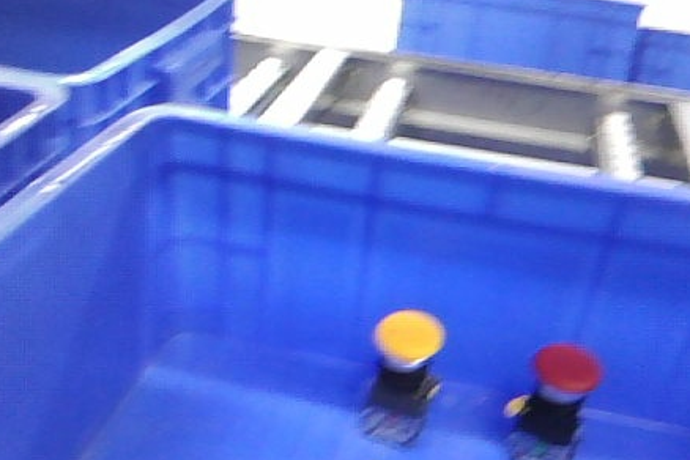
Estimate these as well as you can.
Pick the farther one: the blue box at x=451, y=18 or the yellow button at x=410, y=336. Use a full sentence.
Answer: Out of the blue box at x=451, y=18 and the yellow button at x=410, y=336, the one further from the camera is the blue box.
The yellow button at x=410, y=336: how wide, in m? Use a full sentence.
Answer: The yellow button at x=410, y=336 is roughly 0.037 metres across.
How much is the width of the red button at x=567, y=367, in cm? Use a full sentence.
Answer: The red button at x=567, y=367 has a width of 3.5 centimetres.
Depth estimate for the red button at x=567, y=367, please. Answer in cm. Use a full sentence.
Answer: The red button at x=567, y=367 sits 41.6 centimetres from the camera.
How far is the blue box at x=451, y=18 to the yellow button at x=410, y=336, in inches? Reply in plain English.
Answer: Straight-line distance, the blue box at x=451, y=18 to the yellow button at x=410, y=336: 34.4 inches.
